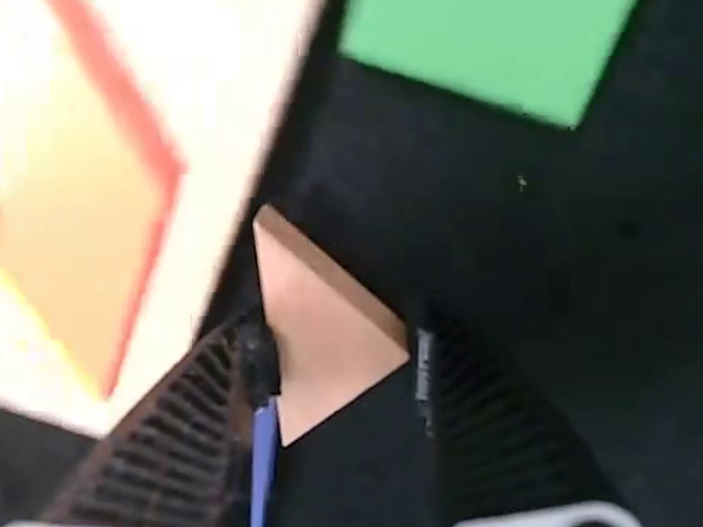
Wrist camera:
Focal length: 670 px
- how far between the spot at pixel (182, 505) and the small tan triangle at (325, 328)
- 1.8 in.
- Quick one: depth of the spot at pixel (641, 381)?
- 5.4 in.
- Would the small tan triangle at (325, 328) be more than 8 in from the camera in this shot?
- No.
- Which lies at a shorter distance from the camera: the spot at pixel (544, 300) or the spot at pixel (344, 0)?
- The spot at pixel (344, 0).
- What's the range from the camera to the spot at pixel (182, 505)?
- 3.3 in.
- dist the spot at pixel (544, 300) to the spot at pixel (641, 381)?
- 1.1 in.
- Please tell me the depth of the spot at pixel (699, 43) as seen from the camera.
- 4.1 in.
